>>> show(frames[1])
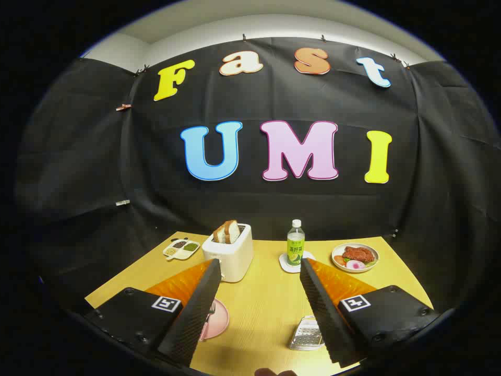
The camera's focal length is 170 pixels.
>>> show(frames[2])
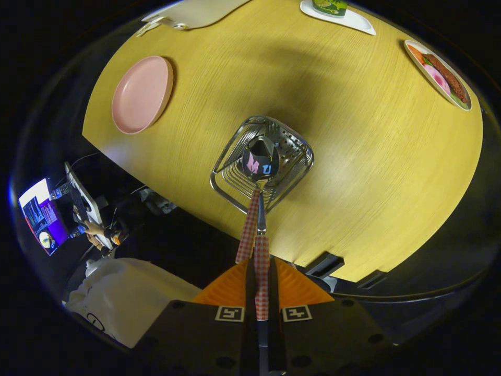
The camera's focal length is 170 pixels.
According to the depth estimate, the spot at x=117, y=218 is 29.4in from the camera.
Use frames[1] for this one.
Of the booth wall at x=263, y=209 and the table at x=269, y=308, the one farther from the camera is the booth wall.
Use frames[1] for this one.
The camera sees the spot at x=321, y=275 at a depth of 4.0in.
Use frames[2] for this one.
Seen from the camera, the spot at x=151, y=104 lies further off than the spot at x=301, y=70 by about 3.3in.
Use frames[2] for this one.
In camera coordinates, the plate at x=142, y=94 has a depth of 10.1in.
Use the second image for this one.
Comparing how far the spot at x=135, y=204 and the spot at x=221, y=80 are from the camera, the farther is the spot at x=135, y=204.
